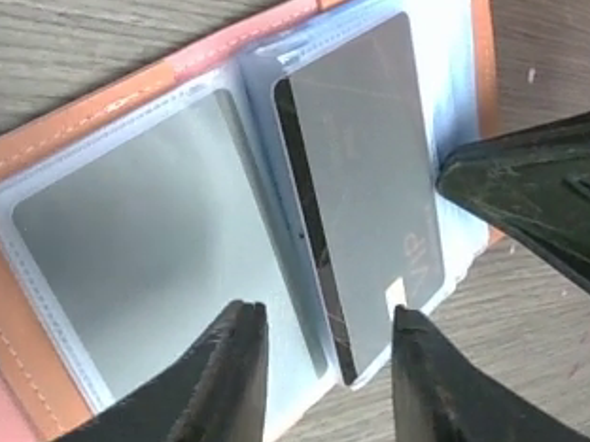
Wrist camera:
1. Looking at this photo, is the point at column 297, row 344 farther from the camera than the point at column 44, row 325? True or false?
true
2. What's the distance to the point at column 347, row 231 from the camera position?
18.8 cm
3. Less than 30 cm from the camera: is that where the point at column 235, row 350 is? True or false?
true
